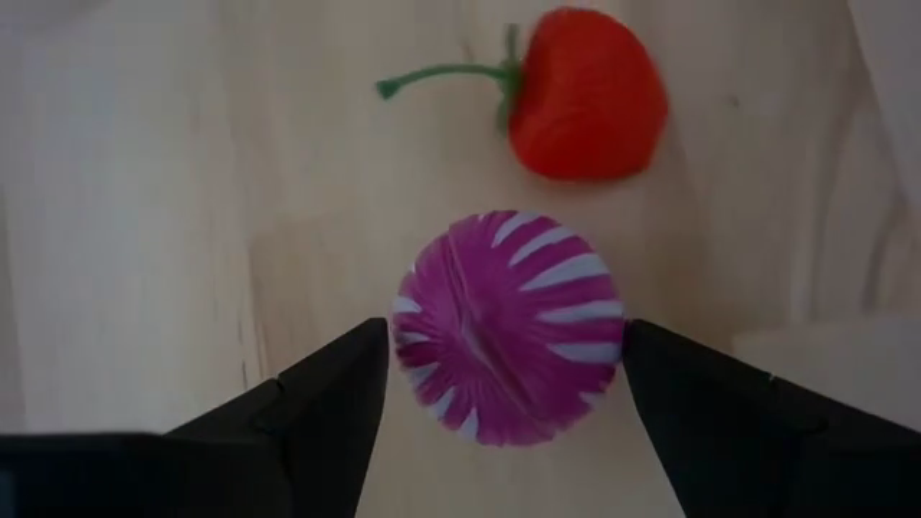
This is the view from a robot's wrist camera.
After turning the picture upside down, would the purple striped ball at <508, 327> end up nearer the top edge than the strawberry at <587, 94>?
Yes
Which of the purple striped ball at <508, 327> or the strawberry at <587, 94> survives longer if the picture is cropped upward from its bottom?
The strawberry
